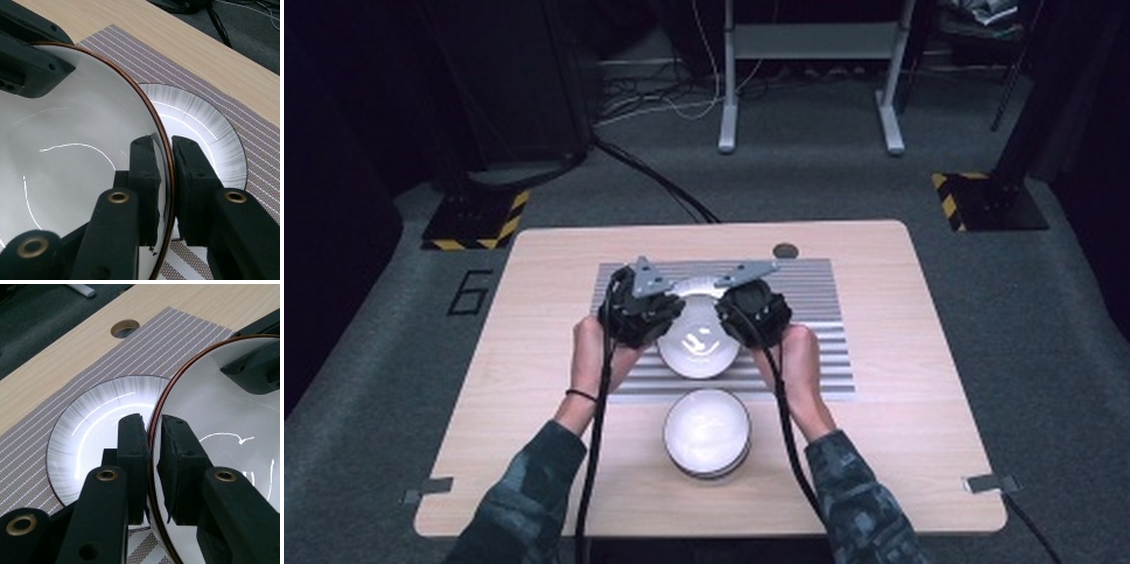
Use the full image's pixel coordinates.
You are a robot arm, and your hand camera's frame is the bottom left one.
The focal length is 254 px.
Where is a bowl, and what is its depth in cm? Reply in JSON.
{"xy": [278, 459], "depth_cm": 14.6}
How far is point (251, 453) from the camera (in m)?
0.150
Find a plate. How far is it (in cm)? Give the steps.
Position in the image: (81, 436)
Edges: (49, 477), (146, 376)
Span in pixels = √((146 − 49)² + (477 − 376)²) = 140 px
True span ≈ 16.1 cm
Distance = focal length × true span ÷ span in pixels = 254 × 16.1 ÷ 140 = 29.2 cm
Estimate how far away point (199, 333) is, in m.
0.381
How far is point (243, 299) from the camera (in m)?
0.408
